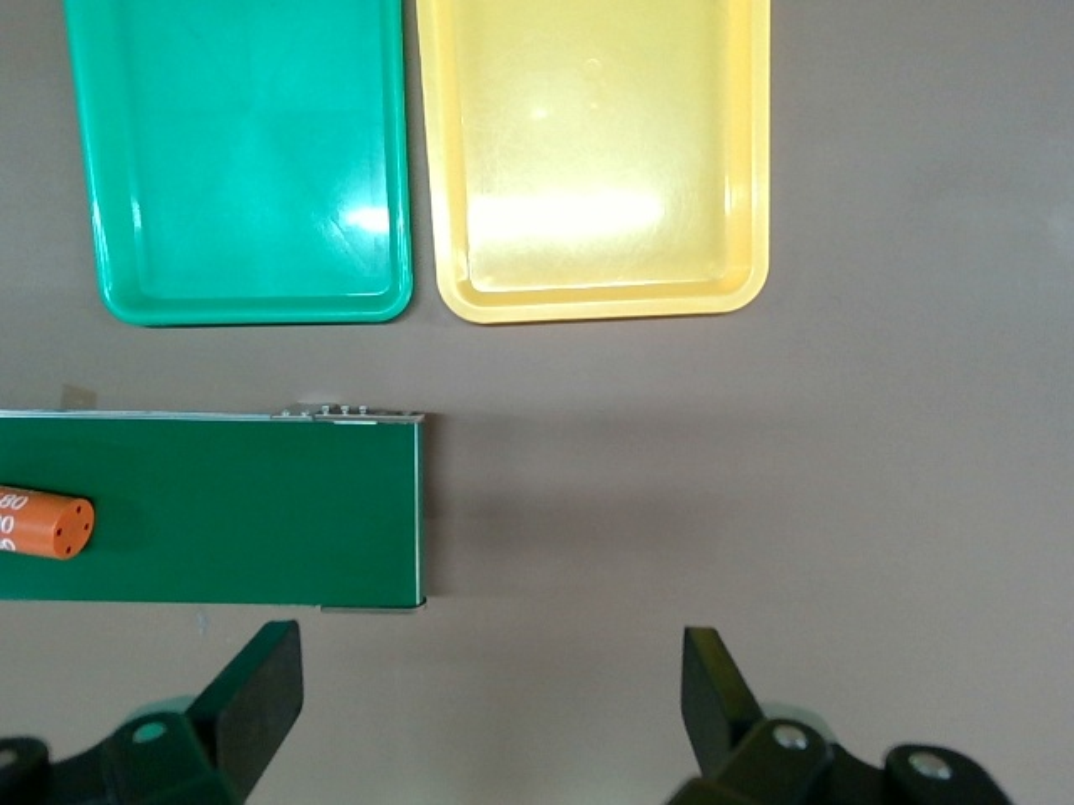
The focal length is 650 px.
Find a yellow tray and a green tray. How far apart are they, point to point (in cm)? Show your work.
Yellow tray: pixel (598, 126), depth ≈ 52.3 cm
Green tray: pixel (244, 124), depth ≈ 52.2 cm
Difference in the image plane ≈ 28.7 cm
Depth difference = 52.3 - 52.2 = 0.1 cm
Distance = √(difference in the image plane² + depth difference²) = √(28.7² + 0.1²) = 28.7 cm
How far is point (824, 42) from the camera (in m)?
0.512
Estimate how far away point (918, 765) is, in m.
0.096
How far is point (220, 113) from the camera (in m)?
0.520
